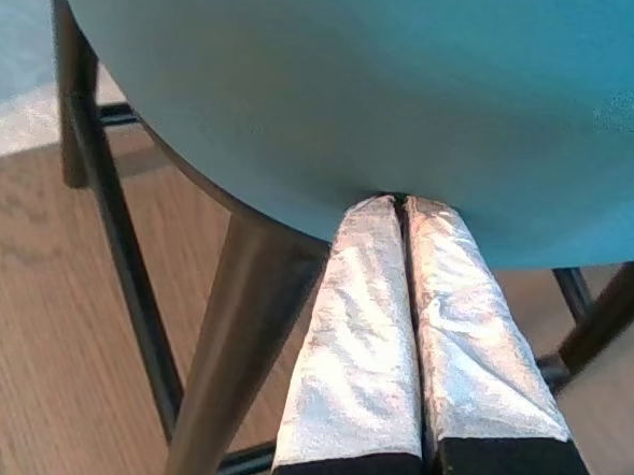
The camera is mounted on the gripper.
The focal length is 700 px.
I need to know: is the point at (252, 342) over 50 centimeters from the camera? Nope.
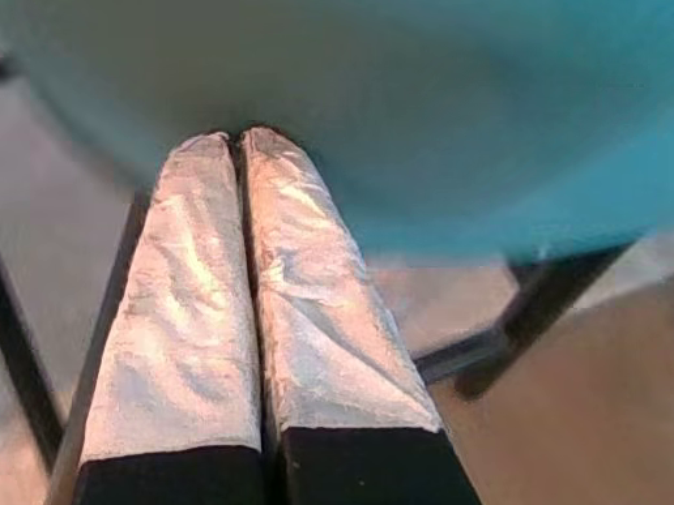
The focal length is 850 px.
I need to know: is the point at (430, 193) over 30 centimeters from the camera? Nope.
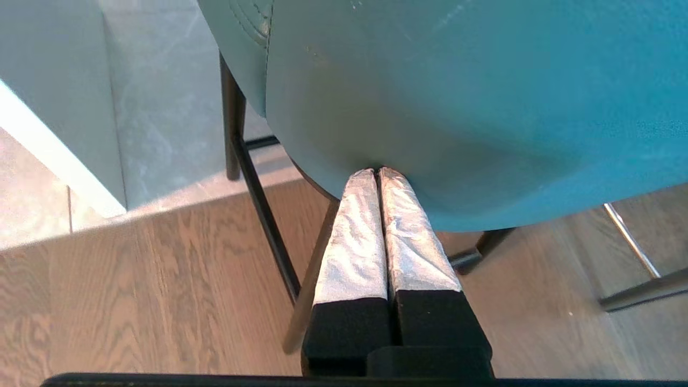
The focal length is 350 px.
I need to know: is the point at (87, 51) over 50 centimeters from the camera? Yep.
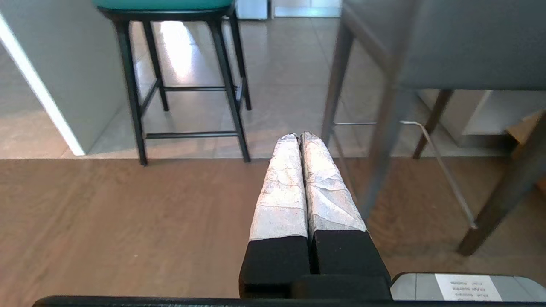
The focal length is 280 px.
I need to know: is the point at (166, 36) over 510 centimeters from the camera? Nope.
